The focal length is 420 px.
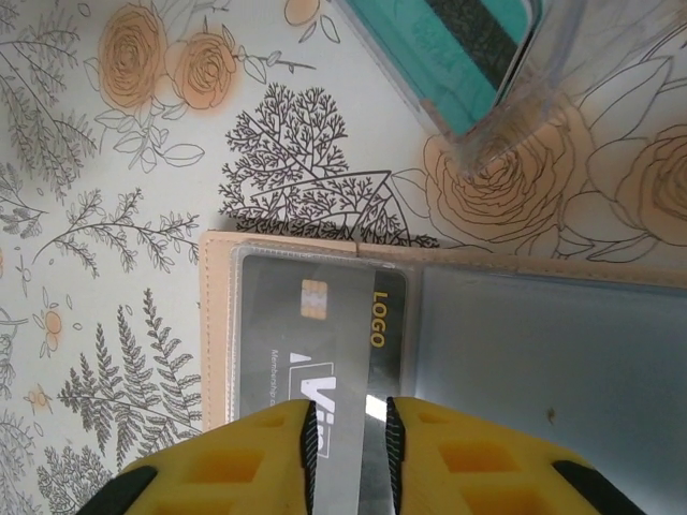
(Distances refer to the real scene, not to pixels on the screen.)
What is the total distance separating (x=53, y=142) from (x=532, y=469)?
22.4 cm

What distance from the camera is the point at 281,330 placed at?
128 mm

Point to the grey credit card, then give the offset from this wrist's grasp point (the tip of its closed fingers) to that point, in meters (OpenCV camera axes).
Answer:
(311, 334), offset (-0.011, -0.013, 0.030)

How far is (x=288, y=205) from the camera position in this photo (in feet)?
0.44

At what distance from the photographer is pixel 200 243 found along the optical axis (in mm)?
141

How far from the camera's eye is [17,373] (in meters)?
0.22

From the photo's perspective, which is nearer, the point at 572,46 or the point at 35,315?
the point at 572,46

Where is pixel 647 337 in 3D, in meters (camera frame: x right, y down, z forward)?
(0.063, 0.017, 0.086)

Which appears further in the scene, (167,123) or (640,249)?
(167,123)

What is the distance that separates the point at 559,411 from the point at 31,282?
0.24 meters

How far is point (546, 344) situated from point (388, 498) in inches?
2.43

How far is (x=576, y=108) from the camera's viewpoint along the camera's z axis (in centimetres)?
9.7

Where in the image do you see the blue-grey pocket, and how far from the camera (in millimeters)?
(537,365), 96 millimeters

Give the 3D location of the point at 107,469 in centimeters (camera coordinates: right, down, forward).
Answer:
(-11.0, 9.7, 19.0)

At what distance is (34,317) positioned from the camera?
0.21 metres

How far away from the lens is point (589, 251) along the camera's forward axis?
98 millimetres

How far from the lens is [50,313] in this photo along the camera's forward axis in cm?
20.1

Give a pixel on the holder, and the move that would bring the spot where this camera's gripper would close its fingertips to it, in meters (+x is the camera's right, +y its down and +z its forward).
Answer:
[220, 322], offset (-0.046, -0.012, 0.057)

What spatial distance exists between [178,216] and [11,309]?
13.5cm

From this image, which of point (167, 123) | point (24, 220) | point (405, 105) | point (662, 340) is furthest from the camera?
point (24, 220)
